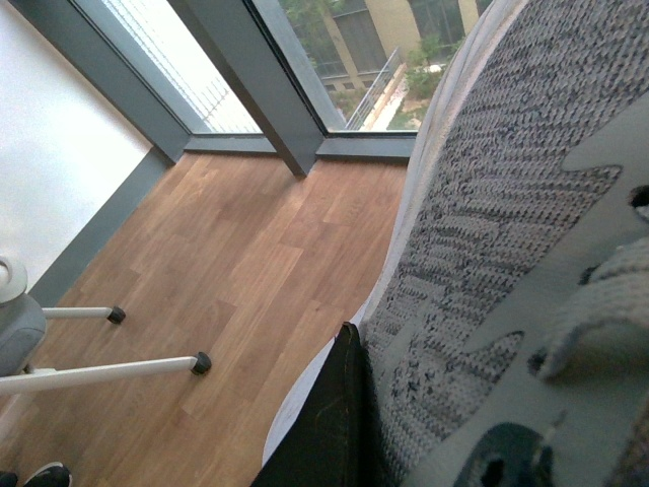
closer: the point at (153,458) or the point at (311,445): point at (311,445)
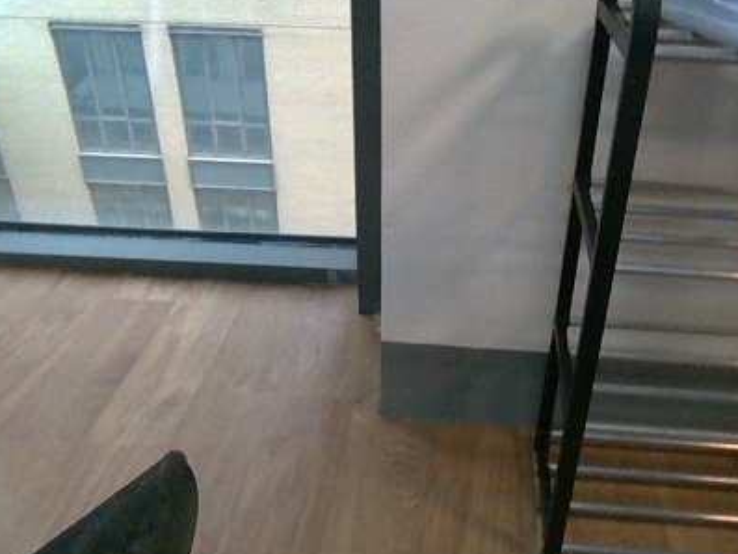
closer: the point at (521,339) or the point at (36,380): point at (521,339)
